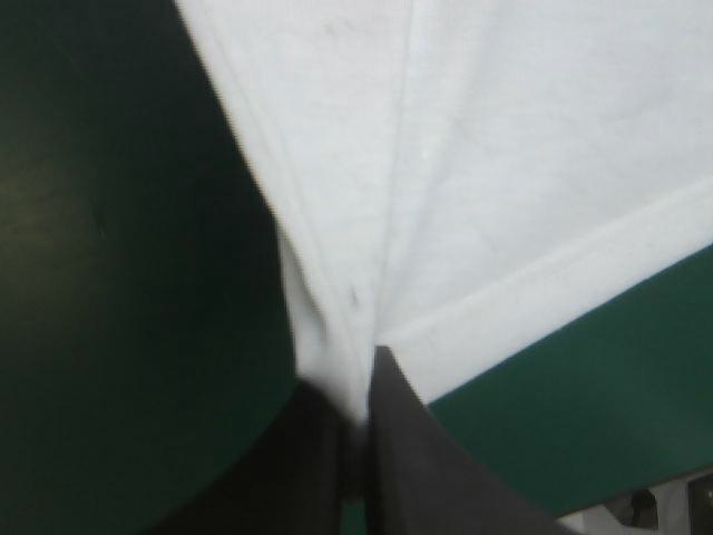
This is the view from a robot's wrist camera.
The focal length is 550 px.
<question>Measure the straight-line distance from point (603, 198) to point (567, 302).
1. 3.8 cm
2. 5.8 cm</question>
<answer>1. 3.8 cm</answer>
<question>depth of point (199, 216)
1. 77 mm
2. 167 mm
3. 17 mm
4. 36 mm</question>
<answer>2. 167 mm</answer>
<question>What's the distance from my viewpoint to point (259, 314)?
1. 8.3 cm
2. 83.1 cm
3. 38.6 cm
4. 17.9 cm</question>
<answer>4. 17.9 cm</answer>
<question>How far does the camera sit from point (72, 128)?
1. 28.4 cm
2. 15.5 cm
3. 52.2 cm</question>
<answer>2. 15.5 cm</answer>
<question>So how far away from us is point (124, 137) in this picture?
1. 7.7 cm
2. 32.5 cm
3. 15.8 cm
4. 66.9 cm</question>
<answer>3. 15.8 cm</answer>
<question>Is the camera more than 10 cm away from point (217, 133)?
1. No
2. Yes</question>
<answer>2. Yes</answer>
